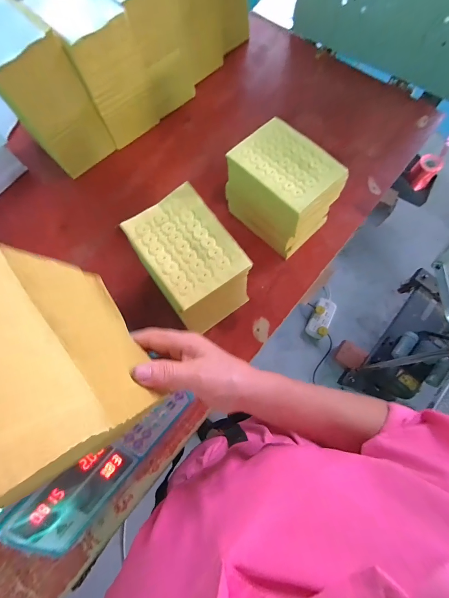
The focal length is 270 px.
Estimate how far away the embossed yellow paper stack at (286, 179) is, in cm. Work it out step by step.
Endpoints: (234, 146), (325, 222)
Physical size ~ 21.5 cm
Apparent size = sqrt((325 - 234)**2 + (222 - 146)**2) = 119 px
Distance = focal length * physical size / apparent size = 270 * 21.5 / 119 = 48.8 cm
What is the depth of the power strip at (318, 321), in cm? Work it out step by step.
Endpoints: (329, 299), (313, 338)
Physical size ~ 21.9 cm
Apparent size = sqrt((329 - 313)**2 + (338 - 299)**2) = 42 px
Distance = focal length * physical size / apparent size = 270 * 21.9 / 42 = 140.8 cm
